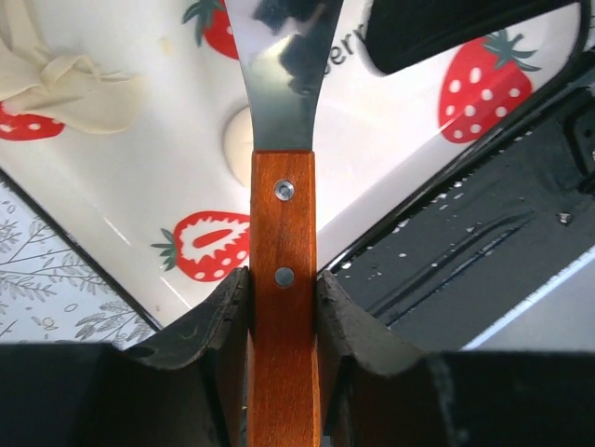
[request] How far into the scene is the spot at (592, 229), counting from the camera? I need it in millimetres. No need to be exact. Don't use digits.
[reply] three hundred twenty-five millimetres
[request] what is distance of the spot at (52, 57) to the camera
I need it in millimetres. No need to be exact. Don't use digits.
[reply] two hundred eleven millimetres
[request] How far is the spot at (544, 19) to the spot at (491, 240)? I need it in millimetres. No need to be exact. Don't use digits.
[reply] one hundred fifty-seven millimetres
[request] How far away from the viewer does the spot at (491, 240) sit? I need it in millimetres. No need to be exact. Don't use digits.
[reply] three hundred seven millimetres
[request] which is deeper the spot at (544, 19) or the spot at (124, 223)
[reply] the spot at (544, 19)
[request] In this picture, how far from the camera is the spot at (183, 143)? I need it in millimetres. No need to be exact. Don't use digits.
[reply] two hundred thirty-eight millimetres
